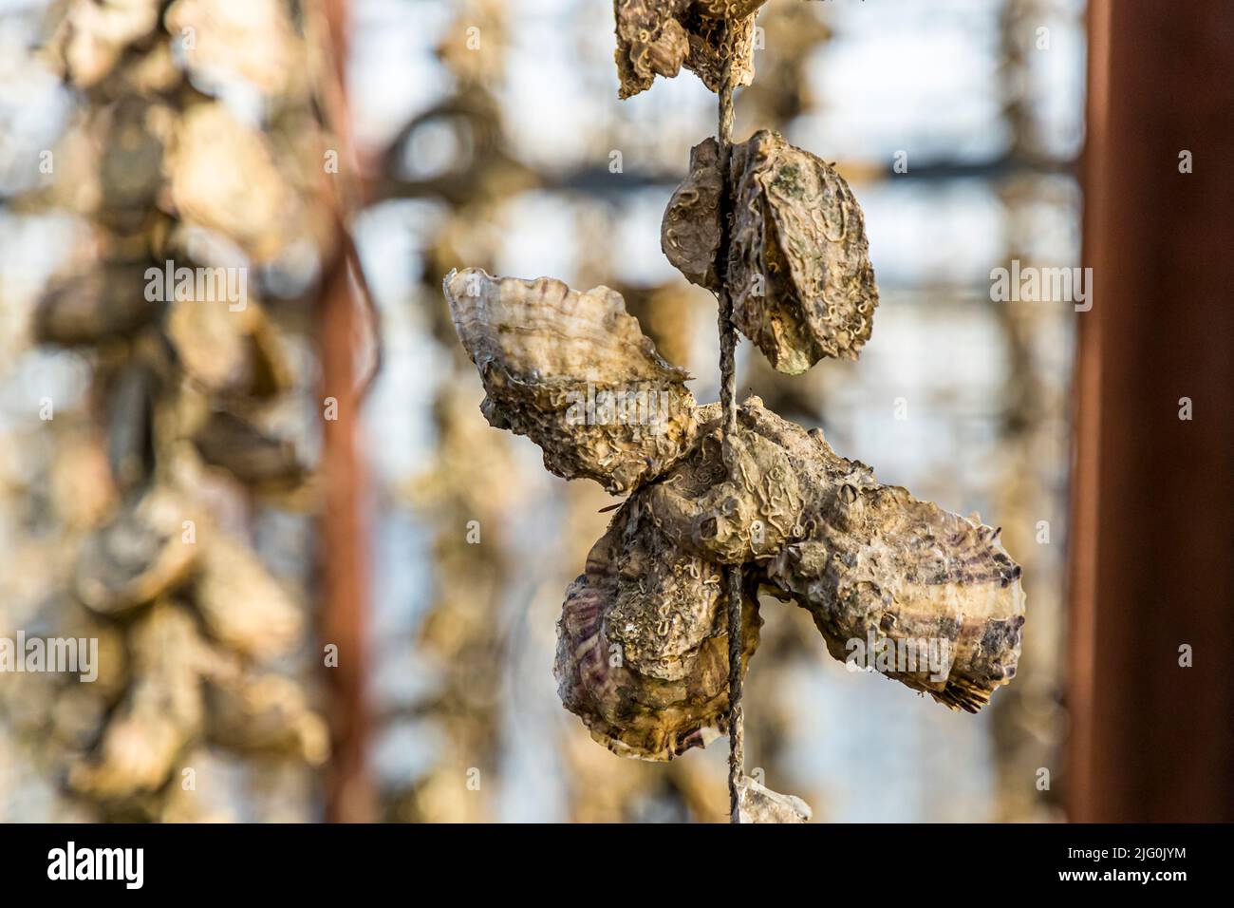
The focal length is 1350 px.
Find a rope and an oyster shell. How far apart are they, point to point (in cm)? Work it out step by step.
Rope: at (728, 451), depth ≈ 40.3 cm
Oyster shell: at (833, 558), depth ≈ 39.2 cm
Difference in the image plane ≈ 4.3 cm
Depth difference = 40.3 - 39.2 = 1.1 cm
Straight-line distance = √(difference in the image plane² + depth difference²) = √(4.3² + 1.1²) = 4.4 cm
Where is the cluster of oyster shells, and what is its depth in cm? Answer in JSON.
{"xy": [720, 521], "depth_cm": 39.2}
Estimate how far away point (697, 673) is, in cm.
41.4
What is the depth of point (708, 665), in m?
0.416
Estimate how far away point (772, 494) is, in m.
0.399
